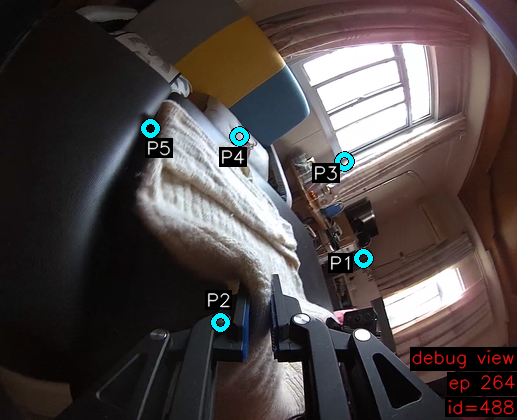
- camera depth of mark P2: 0.078 m
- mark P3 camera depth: 1.830 m
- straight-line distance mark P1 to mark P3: 1.749 m
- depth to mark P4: 0.868 m
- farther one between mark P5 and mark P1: mark P1
